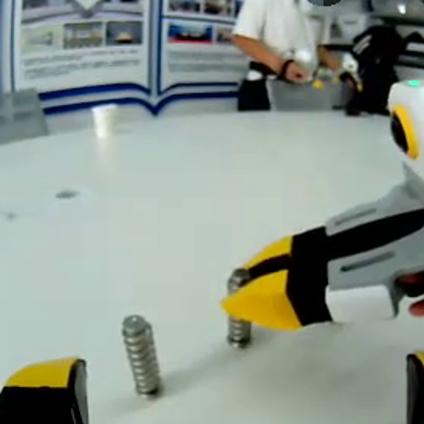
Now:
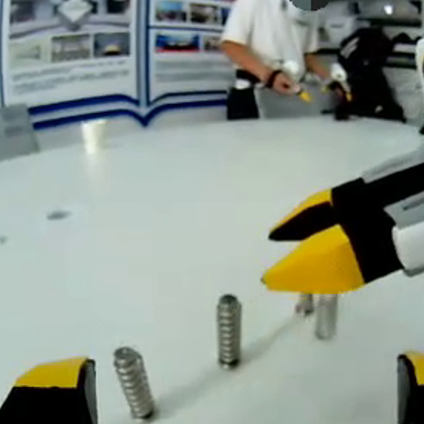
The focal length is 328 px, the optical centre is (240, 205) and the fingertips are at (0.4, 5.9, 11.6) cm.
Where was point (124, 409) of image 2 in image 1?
[129, 384]
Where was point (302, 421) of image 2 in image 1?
[311, 405]
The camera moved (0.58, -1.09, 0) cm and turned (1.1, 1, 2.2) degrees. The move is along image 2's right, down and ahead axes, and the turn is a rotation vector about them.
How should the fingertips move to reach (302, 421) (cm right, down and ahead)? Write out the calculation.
In image 1: (311, 405)
Lens distortion: too large to triangulate
Depth by eye ≈ 16.5 cm
Right of the camera ≈ 3.7 cm
Down from the camera ≈ 13.1 cm
From the fingertips = (right, down, depth) - fingertips = (3.7, 13.1, 16.5) - (0.4, 5.9, 11.6) = (3.3, 7.2, 4.9) cm
Between the fingers? no
